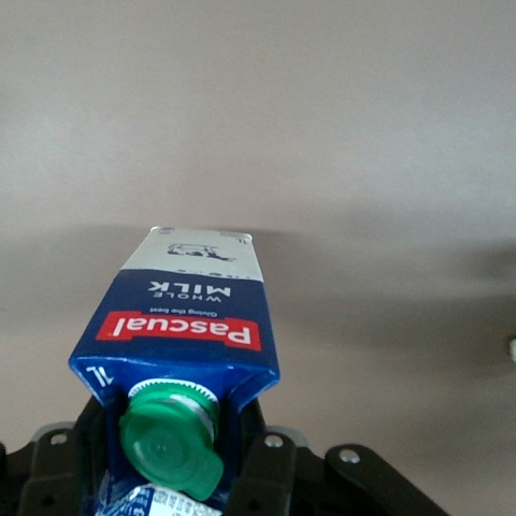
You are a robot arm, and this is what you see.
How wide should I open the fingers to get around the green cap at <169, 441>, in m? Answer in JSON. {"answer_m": 0.030}
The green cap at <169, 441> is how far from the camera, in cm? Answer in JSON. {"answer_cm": 12.3}
